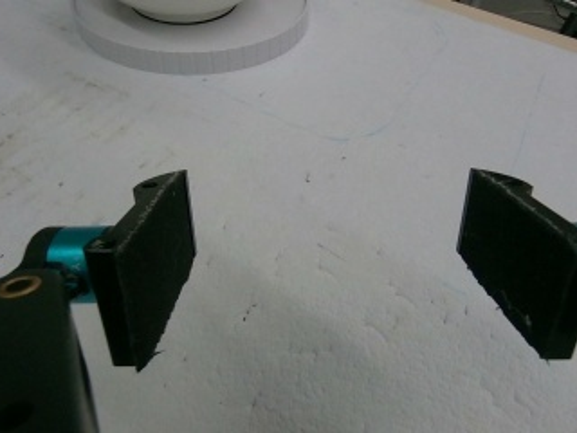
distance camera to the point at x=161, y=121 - 8.5 inches
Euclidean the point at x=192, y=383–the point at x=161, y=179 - 2.9 inches
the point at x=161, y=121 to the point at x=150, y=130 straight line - 0.3 inches
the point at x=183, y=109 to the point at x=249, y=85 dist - 1.8 inches
